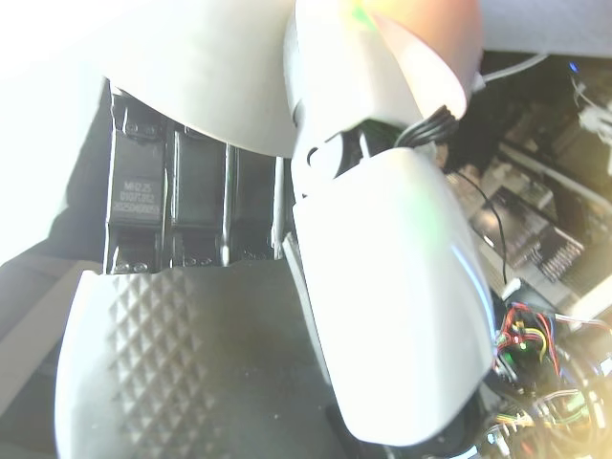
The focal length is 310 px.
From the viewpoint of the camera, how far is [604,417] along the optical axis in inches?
11.98

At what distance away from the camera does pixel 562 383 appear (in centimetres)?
35.2
